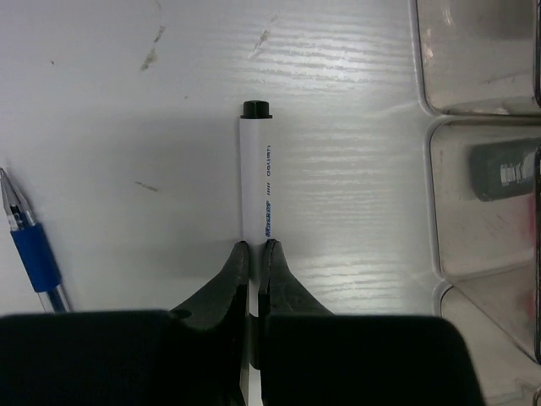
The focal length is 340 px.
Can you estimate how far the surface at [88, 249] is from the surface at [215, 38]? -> ~107 millimeters
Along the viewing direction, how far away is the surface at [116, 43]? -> ~130 millimeters
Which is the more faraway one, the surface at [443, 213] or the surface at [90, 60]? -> The surface at [443, 213]
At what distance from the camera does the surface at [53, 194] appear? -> ~143 millimeters
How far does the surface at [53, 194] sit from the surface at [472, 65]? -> ~184 millimeters
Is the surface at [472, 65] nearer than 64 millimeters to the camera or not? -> No
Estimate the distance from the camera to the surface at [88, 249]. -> ~151 millimeters
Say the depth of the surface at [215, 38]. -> ~132 millimeters
